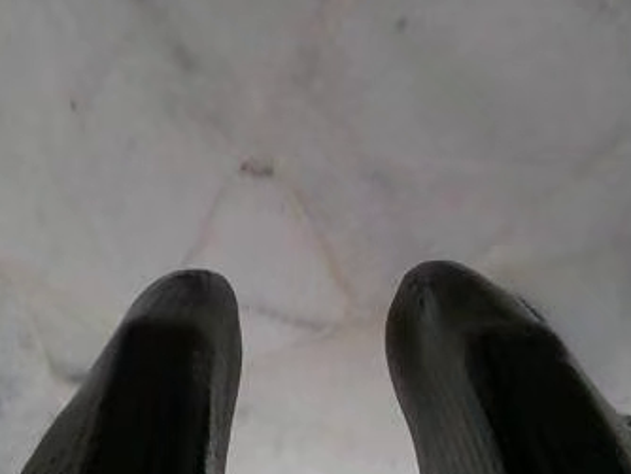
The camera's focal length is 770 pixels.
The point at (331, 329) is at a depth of 0.694 m.
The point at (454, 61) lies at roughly 0.683 m from the camera.
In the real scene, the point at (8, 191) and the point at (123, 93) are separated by 0.159 m, point to point.
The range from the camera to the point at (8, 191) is 0.770 m.
